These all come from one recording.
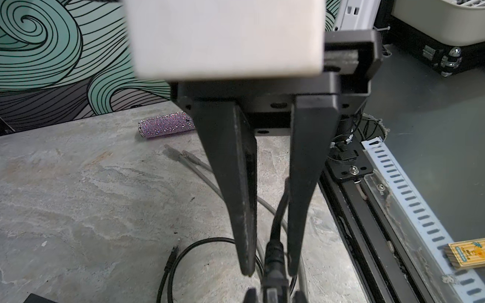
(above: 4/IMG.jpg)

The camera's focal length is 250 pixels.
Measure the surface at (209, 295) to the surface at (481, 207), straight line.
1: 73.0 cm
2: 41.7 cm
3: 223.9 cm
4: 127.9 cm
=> 2
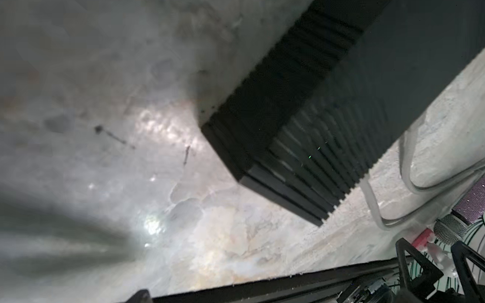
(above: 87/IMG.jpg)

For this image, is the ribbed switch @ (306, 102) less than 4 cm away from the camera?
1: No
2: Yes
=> 1
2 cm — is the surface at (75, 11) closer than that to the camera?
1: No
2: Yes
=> 1
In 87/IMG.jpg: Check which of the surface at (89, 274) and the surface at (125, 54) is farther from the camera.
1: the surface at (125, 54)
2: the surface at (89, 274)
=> 2
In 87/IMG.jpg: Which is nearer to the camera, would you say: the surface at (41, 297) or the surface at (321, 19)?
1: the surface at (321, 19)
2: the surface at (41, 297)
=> 1
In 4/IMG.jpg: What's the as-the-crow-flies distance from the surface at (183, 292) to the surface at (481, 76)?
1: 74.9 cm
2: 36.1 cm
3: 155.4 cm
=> 1
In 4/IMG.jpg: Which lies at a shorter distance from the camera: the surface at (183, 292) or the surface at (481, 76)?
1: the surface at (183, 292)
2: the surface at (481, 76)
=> 1
